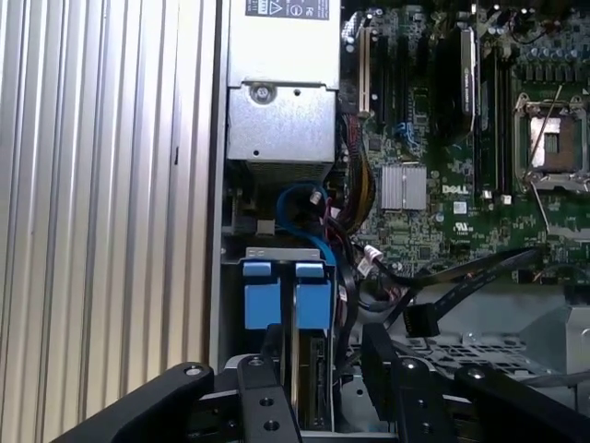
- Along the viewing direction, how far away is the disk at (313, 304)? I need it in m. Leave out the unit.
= 0.215
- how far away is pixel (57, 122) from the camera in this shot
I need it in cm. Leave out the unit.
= 36.8
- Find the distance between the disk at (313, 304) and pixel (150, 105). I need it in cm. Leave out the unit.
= 28.3
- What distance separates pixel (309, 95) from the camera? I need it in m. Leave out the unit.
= 0.212
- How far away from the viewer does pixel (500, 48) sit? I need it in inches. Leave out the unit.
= 13.9
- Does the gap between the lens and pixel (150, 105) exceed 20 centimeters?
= yes
